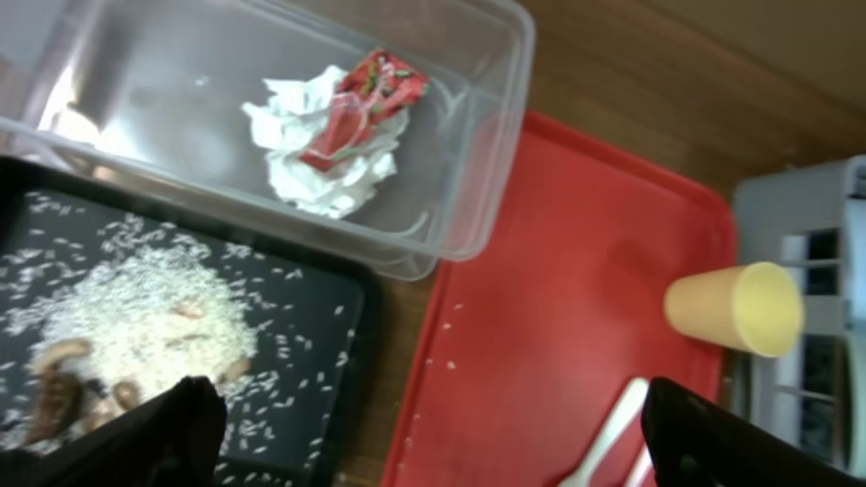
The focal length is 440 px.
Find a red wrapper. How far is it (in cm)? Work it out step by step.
Position in the image: (383, 87)
Edge pixels: (335, 89), (374, 127)
Apparent size = sqrt((374 - 335)**2 + (127 - 89)**2) = 54 px
Real size ~ 4.0 cm
Depth = focal length * real size / apparent size = 440 * 4.0 / 54 = 32.6 cm
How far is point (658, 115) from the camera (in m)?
0.460
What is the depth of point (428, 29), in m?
0.343
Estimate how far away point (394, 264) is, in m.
0.358
